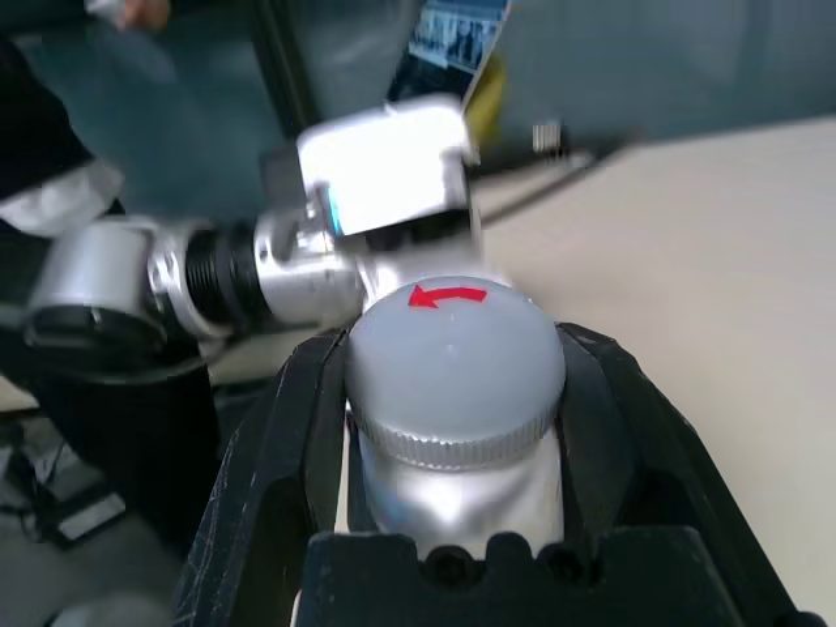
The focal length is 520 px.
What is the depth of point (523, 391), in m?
0.12
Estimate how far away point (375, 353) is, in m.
0.13
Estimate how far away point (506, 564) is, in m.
0.06
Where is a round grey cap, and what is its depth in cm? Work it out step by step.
Location: (457, 366)
Edge pixels: (346, 372), (564, 372)
Span in pixels = 564 - 346 = 218 px
Physical span ~ 5.1 cm
Depth = focal length * physical span / span in pixels = 520 * 5.1 / 218 = 12.2 cm
